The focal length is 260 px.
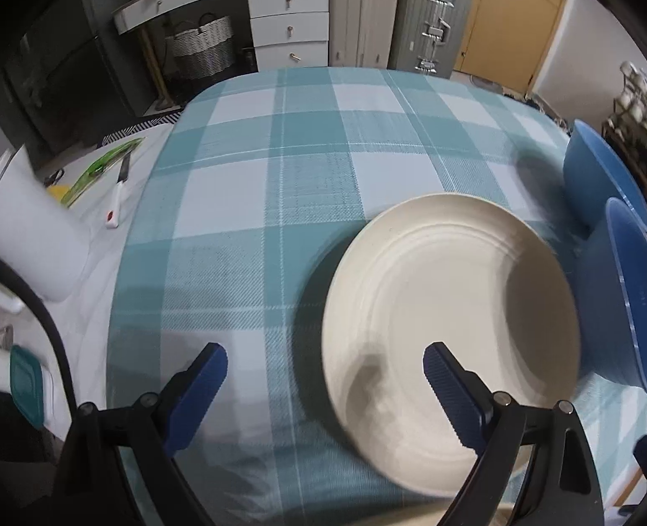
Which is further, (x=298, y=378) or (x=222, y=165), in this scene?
(x=222, y=165)

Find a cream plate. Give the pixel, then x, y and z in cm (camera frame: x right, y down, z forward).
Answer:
[450, 325], at (8.2, 4.0, 14.9)

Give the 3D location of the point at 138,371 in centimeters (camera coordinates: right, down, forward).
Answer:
(-13.0, 7.4, 13.4)

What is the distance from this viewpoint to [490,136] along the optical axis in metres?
0.24

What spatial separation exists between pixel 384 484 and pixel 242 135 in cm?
31.1

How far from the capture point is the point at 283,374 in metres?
0.14

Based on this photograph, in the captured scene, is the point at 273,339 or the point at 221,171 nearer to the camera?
the point at 273,339

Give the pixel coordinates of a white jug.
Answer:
(34, 237)

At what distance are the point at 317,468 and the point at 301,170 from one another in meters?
0.22

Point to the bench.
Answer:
[311, 170]

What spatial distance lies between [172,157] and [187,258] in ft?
0.44

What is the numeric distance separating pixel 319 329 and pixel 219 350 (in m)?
0.07

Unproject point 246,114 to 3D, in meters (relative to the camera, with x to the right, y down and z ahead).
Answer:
(-0.087, -0.168, 0.248)

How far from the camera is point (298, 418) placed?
128 mm

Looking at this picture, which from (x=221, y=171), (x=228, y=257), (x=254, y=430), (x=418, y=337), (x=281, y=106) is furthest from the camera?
(x=281, y=106)

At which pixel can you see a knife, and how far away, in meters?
(117,191), 0.307 meters

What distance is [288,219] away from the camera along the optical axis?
0.18m

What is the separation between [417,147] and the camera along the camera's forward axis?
0.22 m

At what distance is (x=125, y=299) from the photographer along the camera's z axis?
0.511 feet

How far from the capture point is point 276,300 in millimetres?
158

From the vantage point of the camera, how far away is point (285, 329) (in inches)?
5.93
